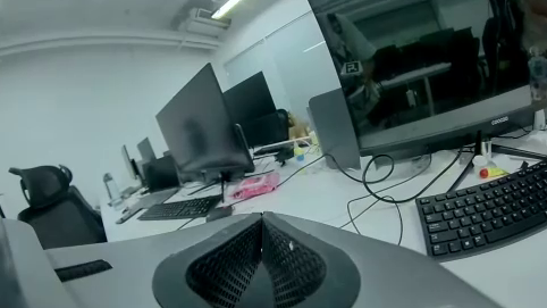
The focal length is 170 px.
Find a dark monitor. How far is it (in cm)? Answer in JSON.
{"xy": [202, 136], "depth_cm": 63.9}
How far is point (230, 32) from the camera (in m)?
3.299
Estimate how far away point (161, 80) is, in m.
2.672
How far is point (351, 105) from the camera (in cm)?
31.1
